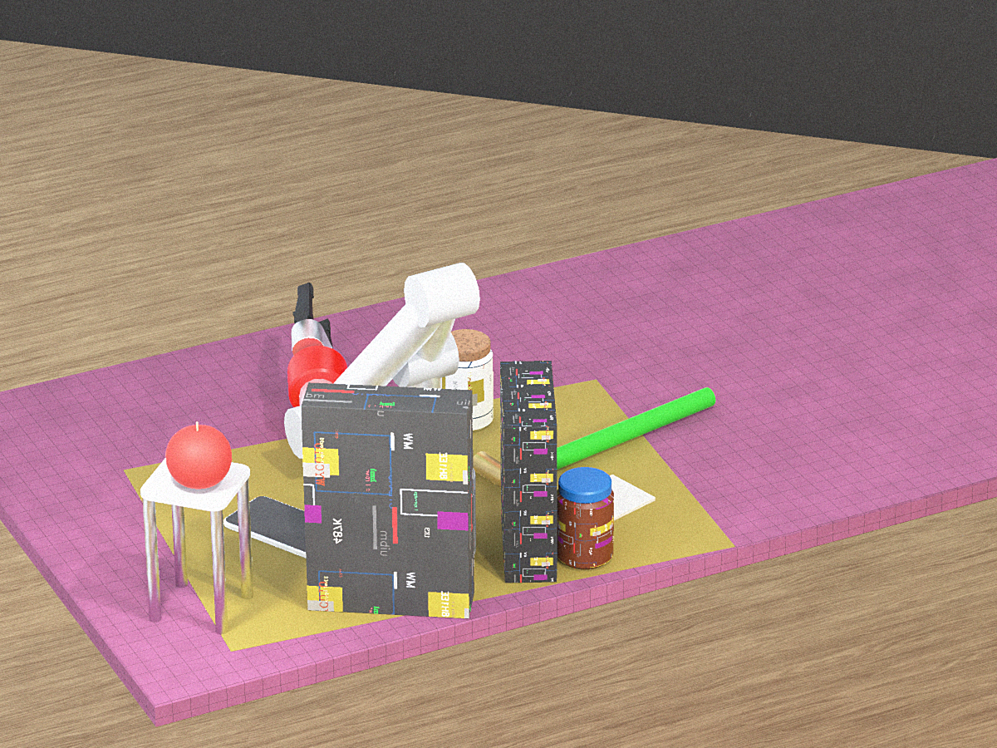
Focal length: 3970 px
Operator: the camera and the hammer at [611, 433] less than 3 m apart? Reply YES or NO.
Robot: NO.
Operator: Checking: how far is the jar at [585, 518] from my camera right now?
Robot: 4.64 m.
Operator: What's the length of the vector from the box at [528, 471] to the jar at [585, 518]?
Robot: 0.10 m.
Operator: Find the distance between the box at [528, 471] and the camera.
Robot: 4.58 m.
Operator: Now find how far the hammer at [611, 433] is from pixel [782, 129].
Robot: 2.92 m.
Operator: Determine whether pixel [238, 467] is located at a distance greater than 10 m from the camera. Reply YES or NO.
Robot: NO.
